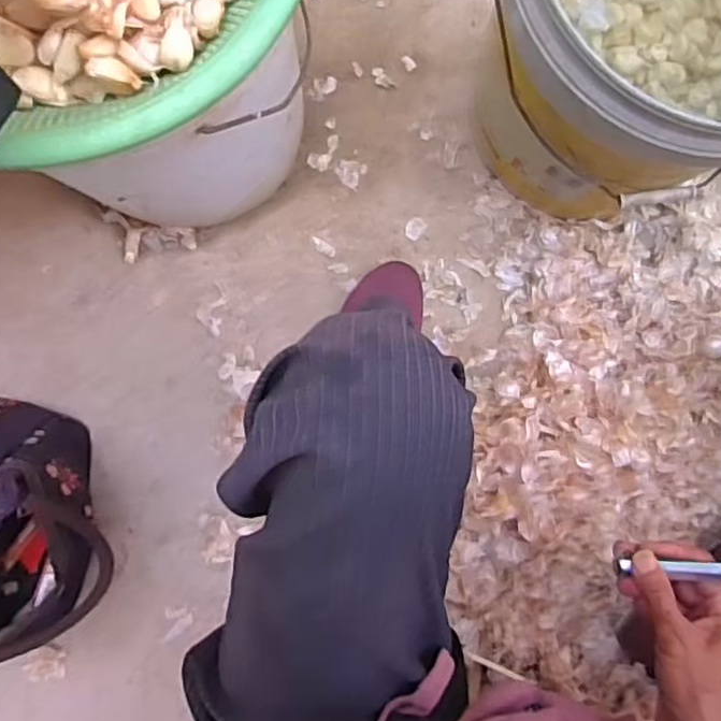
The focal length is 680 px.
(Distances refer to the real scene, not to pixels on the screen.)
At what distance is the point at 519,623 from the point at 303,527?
53.5 centimetres

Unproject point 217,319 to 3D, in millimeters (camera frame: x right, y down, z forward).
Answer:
(-152, -49, 791)

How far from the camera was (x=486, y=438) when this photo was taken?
0.76 meters

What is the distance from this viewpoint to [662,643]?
0.43 metres

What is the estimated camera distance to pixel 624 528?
2.415ft

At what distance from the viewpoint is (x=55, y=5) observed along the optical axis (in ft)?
1.32

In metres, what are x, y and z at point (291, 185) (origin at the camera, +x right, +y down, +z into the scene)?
(-0.073, -0.208, 0.802)

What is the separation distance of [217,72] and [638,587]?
0.43 meters

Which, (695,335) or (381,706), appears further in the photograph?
(695,335)

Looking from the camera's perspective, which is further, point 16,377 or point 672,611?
point 16,377

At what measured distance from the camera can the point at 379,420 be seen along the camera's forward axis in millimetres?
287

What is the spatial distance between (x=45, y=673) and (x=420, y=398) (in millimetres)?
678

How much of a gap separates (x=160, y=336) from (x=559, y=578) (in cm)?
52.1

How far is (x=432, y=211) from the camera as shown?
2.605 ft

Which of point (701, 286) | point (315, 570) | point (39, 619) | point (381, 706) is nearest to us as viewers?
point (315, 570)

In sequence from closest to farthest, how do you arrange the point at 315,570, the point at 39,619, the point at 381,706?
the point at 315,570 < the point at 381,706 < the point at 39,619

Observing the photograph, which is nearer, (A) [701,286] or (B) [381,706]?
(B) [381,706]

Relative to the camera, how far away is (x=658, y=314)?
763mm

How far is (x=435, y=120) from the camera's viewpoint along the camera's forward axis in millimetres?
786

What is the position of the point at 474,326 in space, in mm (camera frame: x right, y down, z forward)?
(141, -43, 792)

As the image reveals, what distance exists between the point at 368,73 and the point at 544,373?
0.41 meters

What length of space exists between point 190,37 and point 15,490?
42.2 cm

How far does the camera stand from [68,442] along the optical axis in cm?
77.5
